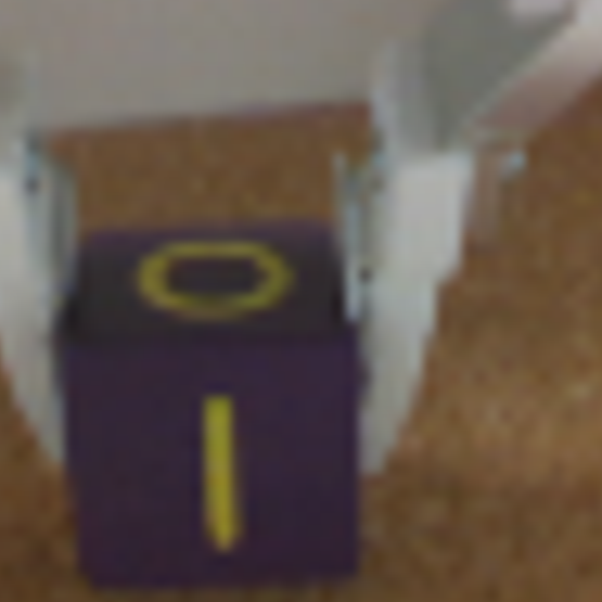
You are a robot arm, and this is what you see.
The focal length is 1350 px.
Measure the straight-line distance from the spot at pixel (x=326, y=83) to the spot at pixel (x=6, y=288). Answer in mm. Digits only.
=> 196
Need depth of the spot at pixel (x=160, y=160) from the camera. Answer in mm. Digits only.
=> 276
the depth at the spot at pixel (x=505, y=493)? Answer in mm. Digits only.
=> 182
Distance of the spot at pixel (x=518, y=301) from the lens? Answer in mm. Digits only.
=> 219
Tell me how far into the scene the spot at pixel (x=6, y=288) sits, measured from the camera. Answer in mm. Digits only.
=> 150
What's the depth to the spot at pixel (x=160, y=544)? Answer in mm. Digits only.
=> 166
